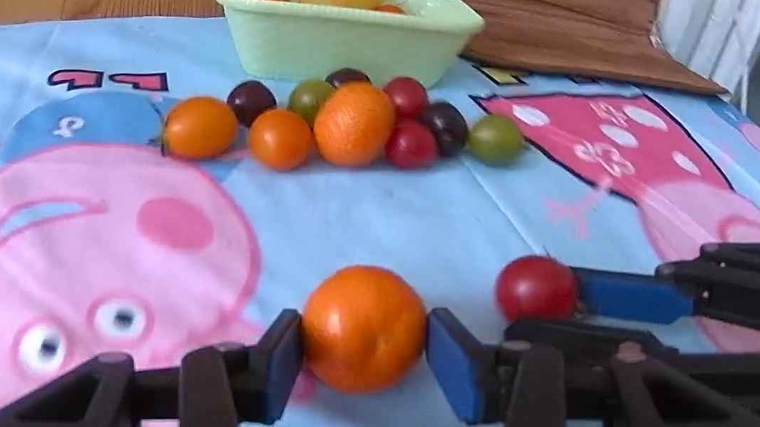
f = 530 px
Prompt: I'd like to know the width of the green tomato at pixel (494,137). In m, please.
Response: 0.029

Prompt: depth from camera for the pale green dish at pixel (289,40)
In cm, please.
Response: 29.5

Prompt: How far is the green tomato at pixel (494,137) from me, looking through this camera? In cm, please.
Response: 26.3

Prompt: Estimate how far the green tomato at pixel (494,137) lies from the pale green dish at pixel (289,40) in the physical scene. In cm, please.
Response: 13.0

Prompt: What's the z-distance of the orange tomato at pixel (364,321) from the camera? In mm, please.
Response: 137

